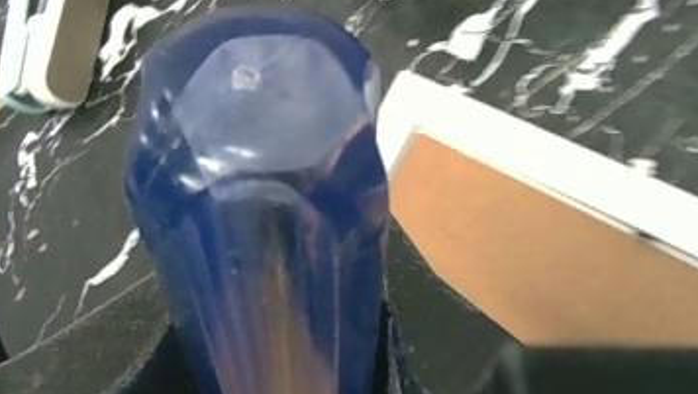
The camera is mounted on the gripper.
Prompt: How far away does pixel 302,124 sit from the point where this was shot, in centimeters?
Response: 7.2 centimeters

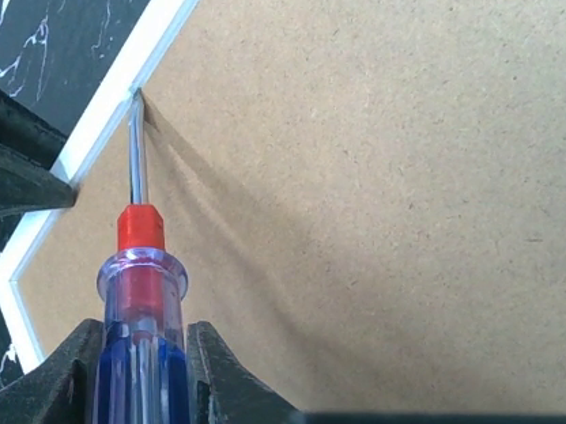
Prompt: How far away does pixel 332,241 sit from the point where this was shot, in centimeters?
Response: 17.3 centimeters

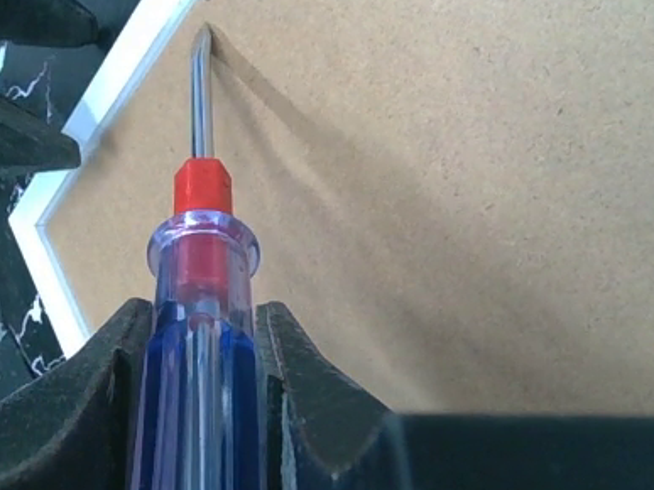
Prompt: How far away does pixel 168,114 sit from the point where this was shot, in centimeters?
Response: 23.8 centimeters

